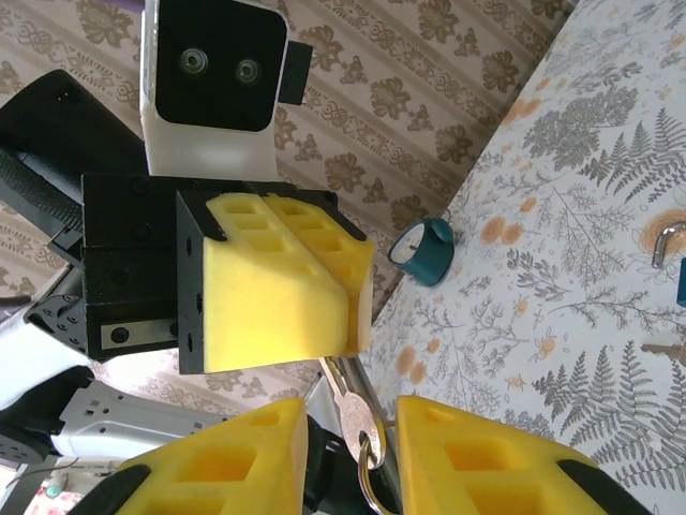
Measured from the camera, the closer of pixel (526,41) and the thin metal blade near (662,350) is the thin metal blade near (662,350).
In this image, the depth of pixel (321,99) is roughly 66.7 centimeters.
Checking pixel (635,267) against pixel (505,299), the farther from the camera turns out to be pixel (505,299).
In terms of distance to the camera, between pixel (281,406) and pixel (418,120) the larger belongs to pixel (418,120).
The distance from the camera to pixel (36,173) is 20.1 centimeters.
